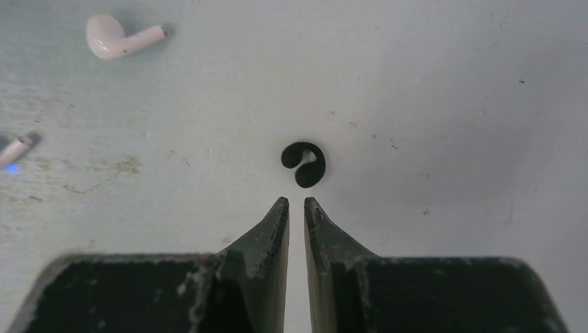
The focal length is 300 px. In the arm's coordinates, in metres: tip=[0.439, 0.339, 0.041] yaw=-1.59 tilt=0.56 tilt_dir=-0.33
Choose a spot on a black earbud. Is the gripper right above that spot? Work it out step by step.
Black earbud: pixel (311, 171)
Going straight down, the gripper lands at: (285, 179)
Offset right in the image ≈ 0.015 m
Offset up in the image ≈ 0.005 m
Image right, in the arm's axes = (cos(yaw), sin(yaw)) = (cos(-1.59), sin(-1.59)) = (-0.019, -1.000)
Image up, in the arm's axes = (-sin(yaw), cos(yaw)) = (1.000, -0.019)
Move = offset right × image right + offset up × image up = 0.015 × (-0.019, -1.000) + 0.005 × (1.000, -0.019) = (0.005, -0.015) m
Goal = tip + move = (0.439, 0.339) + (0.005, -0.015) = (0.444, 0.324) m
Distance to move = √(0.005² + (-0.015)²) = 0.016 m
Lined up (within 0.02 m)? 0.016 < 0.02, so yes
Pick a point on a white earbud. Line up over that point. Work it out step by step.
White earbud: pixel (111, 45)
Going straight down, the gripper lands at: (285, 179)
Offset right in the image ≈ -0.076 m
Offset up in the image ≈ 0.075 m
Image right, in the arm's axes = (cos(yaw), sin(yaw)) = (cos(-1.59), sin(-1.59)) = (-0.019, -1.000)
Image up, in the arm's axes = (-sin(yaw), cos(yaw)) = (1.000, -0.019)
Move = offset right × image right + offset up × image up = -0.076 × (-0.019, -1.000) + 0.075 × (1.000, -0.019) = (0.076, 0.075) m
Goal = tip + move = (0.439, 0.339) + (0.076, 0.075) = (0.515, 0.414) m
Distance to move = √(0.076² + 0.075²) = 0.107 m
Lined up already (within 0.02 m)? 0.107 ≥ 0.02, so no
